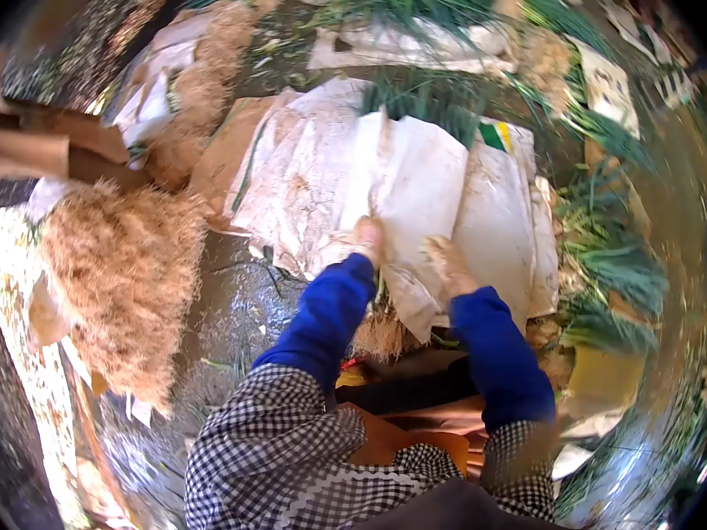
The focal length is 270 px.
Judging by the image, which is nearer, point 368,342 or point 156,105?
point 368,342

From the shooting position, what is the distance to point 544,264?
23.99 inches

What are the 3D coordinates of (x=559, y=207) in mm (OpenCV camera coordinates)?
(616, -172, 625)

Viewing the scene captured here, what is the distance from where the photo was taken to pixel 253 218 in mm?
856

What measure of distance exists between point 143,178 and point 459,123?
116.4 centimetres

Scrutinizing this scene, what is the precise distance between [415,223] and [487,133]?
19.73 inches

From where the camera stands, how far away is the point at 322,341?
371mm

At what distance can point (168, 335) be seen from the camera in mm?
841

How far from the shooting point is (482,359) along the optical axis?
1.169 feet

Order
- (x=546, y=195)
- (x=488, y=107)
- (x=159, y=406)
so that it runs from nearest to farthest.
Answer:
(x=546, y=195) < (x=488, y=107) < (x=159, y=406)

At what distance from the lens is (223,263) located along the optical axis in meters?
0.890

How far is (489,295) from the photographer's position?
0.402 metres

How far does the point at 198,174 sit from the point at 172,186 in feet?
0.386

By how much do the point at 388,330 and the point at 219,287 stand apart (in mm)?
642

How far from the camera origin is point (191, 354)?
89.9cm

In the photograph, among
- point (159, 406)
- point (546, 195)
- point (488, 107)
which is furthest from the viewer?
point (159, 406)

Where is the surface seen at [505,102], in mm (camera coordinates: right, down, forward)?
(573, -608, 760)

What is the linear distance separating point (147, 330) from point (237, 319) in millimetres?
330

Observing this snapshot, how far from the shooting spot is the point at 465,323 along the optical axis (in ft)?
1.323

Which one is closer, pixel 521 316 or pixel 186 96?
pixel 521 316

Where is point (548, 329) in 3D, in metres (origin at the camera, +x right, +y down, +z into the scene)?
(0.558, 0.180, 0.609)

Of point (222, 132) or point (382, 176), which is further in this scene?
point (222, 132)

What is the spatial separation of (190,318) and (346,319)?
31.55 inches
